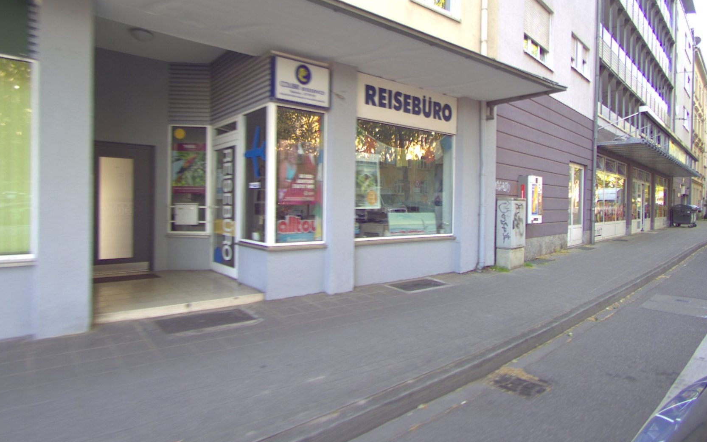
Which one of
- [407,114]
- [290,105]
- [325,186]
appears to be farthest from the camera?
[407,114]

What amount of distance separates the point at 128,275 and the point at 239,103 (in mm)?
3081

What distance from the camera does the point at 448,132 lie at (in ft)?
25.9

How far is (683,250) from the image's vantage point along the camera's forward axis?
13.1 metres

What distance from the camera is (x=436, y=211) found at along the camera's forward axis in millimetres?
7834

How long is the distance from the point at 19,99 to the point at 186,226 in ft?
14.1

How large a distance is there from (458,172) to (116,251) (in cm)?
607

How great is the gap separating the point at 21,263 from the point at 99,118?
3.26m

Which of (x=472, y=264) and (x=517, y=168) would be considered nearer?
(x=472, y=264)

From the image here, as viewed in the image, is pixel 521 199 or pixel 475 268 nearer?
pixel 475 268

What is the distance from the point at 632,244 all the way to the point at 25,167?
15793 millimetres

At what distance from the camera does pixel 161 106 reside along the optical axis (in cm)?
685

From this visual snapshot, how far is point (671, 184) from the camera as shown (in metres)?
28.1

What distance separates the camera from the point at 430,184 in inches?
355

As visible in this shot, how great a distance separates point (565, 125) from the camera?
11.7 metres

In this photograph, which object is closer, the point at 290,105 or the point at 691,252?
the point at 290,105

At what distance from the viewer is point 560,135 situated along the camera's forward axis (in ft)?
37.5

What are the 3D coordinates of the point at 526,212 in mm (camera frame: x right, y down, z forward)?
(3569, -188, 8920)

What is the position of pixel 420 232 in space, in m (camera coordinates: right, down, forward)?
(1.15, 0.19, 7.37)

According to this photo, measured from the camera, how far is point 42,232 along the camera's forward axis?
12.3ft

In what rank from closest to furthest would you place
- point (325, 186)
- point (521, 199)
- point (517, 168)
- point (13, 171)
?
point (13, 171)
point (325, 186)
point (521, 199)
point (517, 168)

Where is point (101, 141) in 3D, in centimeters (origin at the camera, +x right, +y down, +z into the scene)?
(-398, -120, 640)

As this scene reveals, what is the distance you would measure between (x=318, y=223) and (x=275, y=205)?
815 mm
